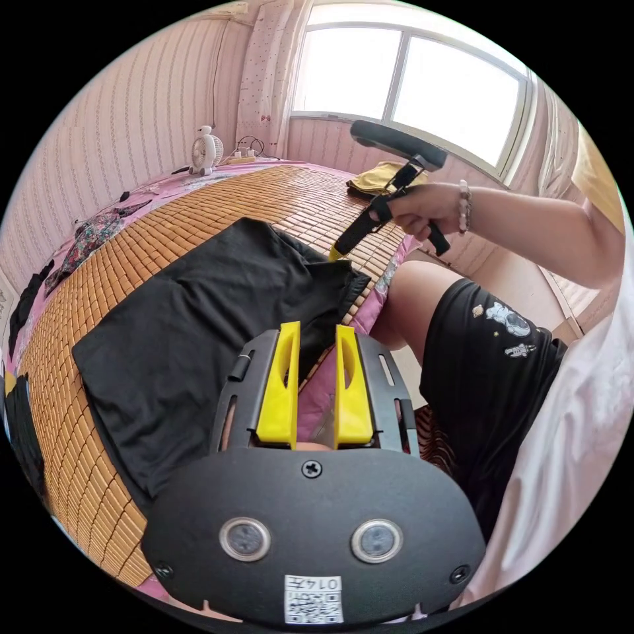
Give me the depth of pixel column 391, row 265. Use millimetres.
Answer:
I'd estimate 386 mm.
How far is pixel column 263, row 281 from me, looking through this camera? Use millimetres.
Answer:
The camera is 282 mm from pixel column 263, row 281.
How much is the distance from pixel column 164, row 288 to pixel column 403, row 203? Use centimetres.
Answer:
It comes to 39.7 cm.
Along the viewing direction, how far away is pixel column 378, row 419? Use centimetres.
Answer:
Its depth is about 6.4 cm.
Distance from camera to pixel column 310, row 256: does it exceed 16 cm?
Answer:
yep
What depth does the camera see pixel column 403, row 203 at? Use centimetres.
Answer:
About 20.7 cm from the camera.
